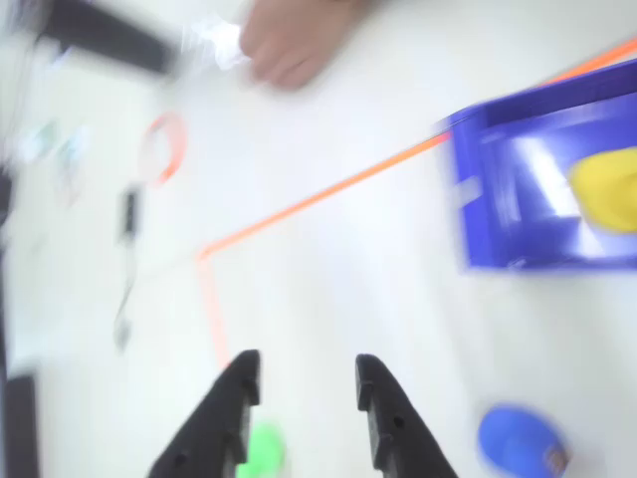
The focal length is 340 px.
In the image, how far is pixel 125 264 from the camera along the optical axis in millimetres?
514

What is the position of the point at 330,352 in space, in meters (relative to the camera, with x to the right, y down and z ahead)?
(0.037, 0.084, 0.319)

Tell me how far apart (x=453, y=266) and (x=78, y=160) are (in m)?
0.618

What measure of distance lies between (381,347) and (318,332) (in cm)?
6.4

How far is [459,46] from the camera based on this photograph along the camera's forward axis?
0.911 feet

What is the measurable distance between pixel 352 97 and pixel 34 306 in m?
0.681

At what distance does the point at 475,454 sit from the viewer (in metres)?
0.240

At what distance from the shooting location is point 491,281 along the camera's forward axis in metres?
0.250

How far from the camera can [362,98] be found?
0.326 meters

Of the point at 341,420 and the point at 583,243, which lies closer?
the point at 583,243

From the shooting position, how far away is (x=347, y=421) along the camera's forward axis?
0.299 meters

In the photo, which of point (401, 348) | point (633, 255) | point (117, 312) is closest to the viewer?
point (633, 255)

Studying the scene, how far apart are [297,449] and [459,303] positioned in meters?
0.199

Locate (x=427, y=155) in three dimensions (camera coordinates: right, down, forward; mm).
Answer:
(114, -88, 287)

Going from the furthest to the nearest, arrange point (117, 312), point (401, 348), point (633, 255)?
1. point (117, 312)
2. point (401, 348)
3. point (633, 255)

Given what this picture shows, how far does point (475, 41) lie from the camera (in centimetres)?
27.0

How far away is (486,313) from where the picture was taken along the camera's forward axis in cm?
24.9

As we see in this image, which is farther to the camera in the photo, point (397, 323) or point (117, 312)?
point (117, 312)

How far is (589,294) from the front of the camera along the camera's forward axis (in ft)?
0.709

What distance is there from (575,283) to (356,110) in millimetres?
225

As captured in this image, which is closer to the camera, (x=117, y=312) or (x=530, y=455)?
(x=530, y=455)

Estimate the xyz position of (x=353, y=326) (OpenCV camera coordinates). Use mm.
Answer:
(57, 58, 309)

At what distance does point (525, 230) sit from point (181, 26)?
1.607ft
